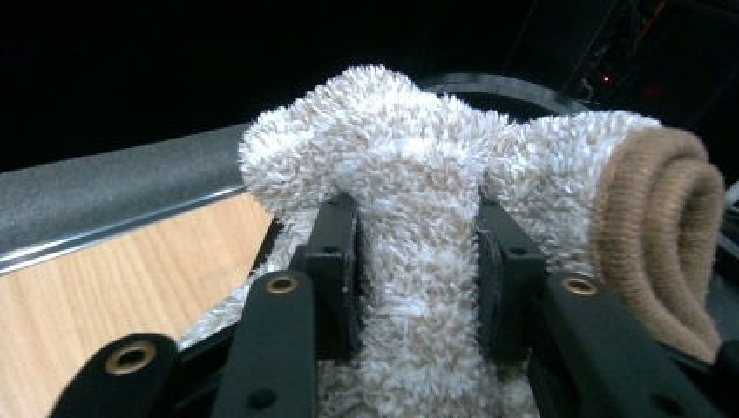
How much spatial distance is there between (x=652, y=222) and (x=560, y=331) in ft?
0.15

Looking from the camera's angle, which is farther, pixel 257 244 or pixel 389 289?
pixel 257 244

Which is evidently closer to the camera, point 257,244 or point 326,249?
point 326,249

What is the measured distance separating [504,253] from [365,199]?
0.04 meters

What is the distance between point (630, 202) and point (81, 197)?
4.231 ft

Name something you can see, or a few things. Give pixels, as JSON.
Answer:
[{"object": "tan roll", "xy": [657, 235]}]

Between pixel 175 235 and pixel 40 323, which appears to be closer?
pixel 40 323

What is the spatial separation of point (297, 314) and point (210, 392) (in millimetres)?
20

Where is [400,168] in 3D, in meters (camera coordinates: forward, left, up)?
(0.094, -0.008, 0.010)

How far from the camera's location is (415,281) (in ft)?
0.28

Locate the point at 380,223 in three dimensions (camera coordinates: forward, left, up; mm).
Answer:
(93, -3, -4)

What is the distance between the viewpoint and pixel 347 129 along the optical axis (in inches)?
4.09

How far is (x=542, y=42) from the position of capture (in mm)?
1154

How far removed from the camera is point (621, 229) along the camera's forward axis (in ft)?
0.29

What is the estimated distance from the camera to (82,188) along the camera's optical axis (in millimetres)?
1068

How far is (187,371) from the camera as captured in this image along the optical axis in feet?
0.21

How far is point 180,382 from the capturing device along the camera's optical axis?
0.196 feet

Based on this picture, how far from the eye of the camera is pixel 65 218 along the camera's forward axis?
3.293ft
